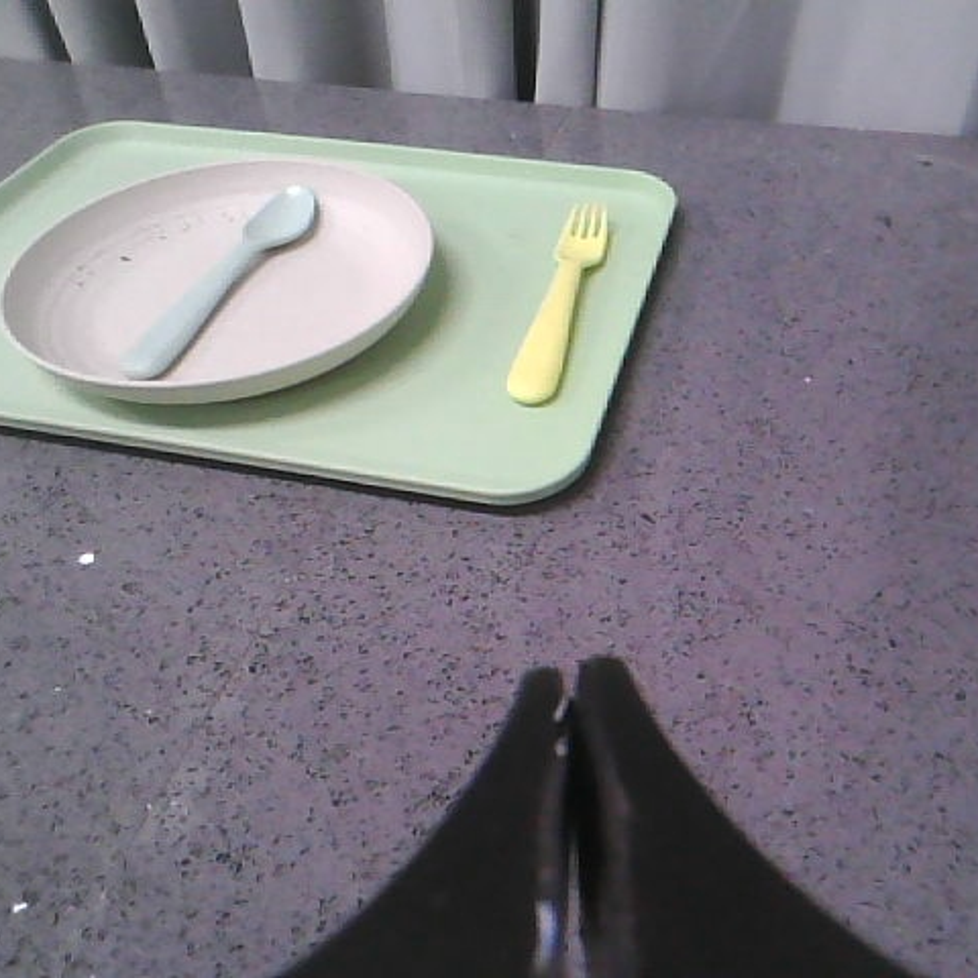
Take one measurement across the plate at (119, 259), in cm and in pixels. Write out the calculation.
Physical size ≈ 19.2 cm
Edges: (2, 322), (433, 244)
Size in the image = √((433 - 2)² + (322 - 244)²) = 438 px
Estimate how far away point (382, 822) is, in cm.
29.6
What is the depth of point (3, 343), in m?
0.474
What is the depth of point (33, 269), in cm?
47.7
